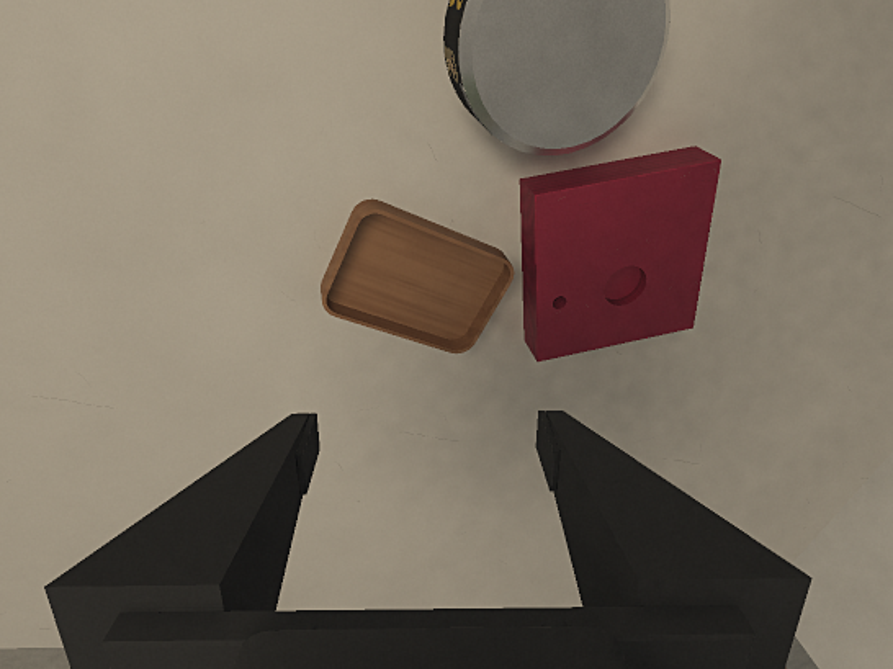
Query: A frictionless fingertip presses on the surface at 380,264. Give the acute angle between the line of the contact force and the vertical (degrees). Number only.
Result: 0
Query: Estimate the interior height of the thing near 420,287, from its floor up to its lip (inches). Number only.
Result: 0.4
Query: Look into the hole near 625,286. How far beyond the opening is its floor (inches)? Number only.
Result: 0.3
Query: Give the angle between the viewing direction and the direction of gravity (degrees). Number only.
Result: 35
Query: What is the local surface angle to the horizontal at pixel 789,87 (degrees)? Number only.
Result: 0
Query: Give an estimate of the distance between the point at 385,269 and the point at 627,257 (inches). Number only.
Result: 4.8
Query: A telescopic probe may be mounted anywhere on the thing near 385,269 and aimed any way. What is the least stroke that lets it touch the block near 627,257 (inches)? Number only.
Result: 0.3
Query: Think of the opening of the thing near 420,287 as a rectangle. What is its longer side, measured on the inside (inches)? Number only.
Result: 3.2
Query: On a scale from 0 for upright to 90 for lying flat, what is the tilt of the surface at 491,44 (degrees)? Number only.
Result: 90
